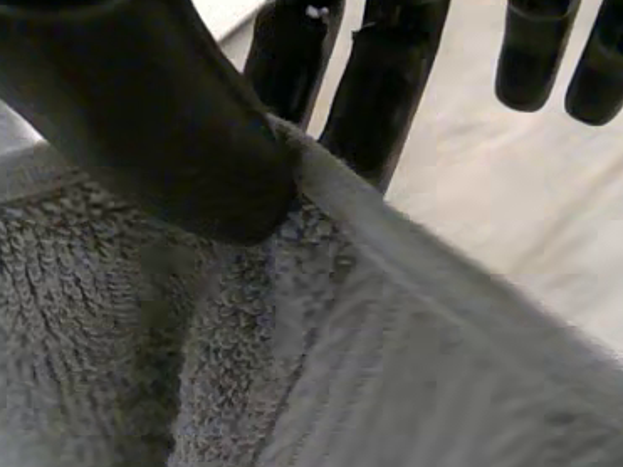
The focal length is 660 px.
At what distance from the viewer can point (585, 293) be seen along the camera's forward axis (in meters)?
0.654

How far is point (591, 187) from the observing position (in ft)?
2.309

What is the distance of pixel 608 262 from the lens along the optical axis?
661mm

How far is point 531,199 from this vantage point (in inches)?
28.40

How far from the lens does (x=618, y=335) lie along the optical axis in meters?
0.624

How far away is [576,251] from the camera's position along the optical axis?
67.8 centimetres
